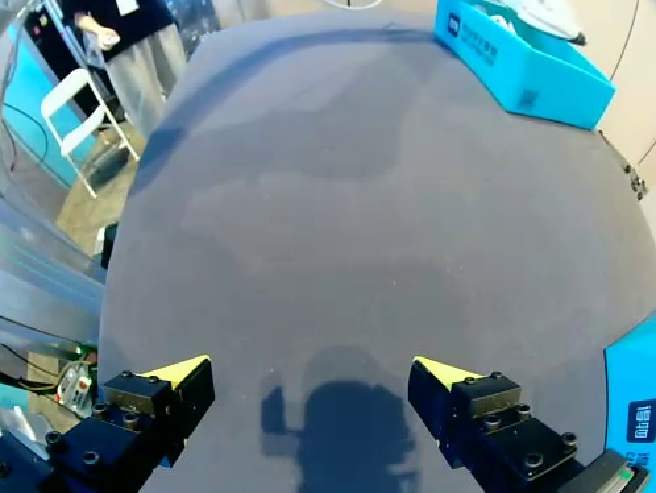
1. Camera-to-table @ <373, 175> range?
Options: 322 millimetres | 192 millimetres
322 millimetres
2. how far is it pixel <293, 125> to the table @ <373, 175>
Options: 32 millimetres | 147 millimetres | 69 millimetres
147 millimetres
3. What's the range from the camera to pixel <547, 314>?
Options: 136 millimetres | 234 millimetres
234 millimetres
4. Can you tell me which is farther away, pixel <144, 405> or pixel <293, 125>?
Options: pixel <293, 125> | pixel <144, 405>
pixel <293, 125>
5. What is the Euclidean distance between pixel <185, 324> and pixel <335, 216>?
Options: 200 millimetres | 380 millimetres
200 millimetres
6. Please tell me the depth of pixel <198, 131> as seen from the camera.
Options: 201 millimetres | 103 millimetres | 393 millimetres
393 millimetres
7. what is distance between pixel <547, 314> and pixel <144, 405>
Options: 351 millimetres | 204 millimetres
351 millimetres
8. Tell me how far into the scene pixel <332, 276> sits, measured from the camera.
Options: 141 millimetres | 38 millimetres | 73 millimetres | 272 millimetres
272 millimetres
